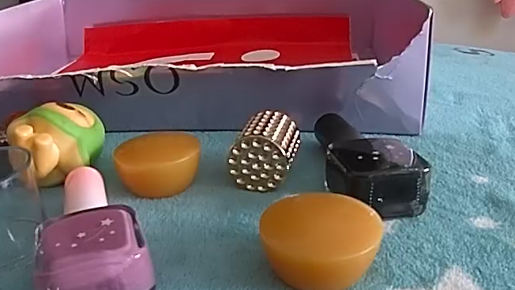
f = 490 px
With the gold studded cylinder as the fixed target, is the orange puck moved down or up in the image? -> Up
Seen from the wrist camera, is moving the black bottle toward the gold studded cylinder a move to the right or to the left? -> Left
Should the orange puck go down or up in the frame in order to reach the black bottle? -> Up
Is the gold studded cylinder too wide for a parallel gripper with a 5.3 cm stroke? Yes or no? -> No
